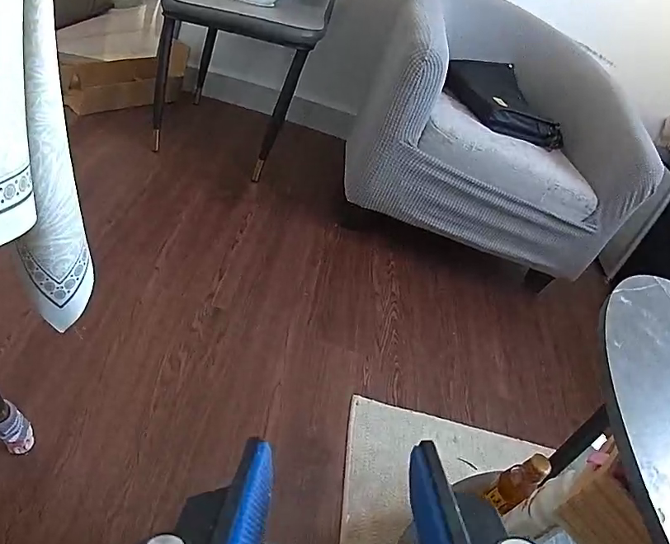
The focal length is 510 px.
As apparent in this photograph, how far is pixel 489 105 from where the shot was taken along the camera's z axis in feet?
3.912

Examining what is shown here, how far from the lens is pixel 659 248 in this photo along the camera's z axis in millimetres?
1519

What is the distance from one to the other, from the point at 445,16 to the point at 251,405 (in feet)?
3.680

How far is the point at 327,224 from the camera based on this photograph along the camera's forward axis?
1283mm

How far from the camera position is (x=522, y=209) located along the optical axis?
1127mm

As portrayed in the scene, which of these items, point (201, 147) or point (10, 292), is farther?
point (201, 147)

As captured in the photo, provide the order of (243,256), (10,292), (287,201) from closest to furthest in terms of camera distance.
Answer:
1. (10,292)
2. (243,256)
3. (287,201)

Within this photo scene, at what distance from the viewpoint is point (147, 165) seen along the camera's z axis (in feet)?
4.086

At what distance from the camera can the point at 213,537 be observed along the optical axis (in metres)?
0.076

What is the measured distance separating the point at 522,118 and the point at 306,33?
57.8cm

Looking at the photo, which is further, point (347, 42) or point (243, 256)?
point (347, 42)

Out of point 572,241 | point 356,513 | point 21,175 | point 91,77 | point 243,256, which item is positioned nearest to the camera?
point 21,175

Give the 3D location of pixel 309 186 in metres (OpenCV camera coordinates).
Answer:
(-0.070, -0.238, 1.399)

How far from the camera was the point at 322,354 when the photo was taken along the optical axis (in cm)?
94.1

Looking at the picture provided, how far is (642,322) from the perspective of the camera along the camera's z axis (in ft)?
1.204

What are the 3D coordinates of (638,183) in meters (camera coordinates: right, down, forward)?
(0.723, -0.230, 1.051)

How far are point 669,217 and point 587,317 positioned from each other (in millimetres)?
499

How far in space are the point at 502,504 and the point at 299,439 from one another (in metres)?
0.341

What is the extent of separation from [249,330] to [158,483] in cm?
35.2

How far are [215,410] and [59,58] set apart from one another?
1.615 meters

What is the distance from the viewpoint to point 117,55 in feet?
5.767

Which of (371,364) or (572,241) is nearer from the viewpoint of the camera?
(371,364)

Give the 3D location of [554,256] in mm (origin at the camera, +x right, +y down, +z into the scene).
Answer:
(561, -48, 1214)
